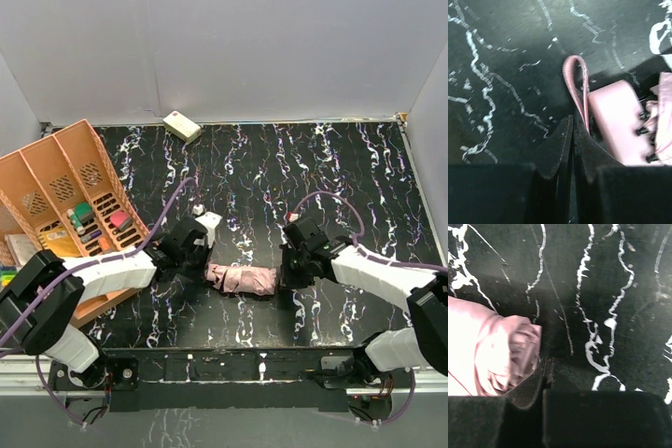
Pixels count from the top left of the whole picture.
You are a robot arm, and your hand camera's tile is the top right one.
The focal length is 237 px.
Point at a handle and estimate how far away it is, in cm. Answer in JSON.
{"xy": [618, 118], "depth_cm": 12.5}
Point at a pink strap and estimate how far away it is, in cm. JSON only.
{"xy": [577, 83], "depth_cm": 15.4}
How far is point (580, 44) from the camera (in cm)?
14.9
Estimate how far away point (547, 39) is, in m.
0.146
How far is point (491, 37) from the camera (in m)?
0.141
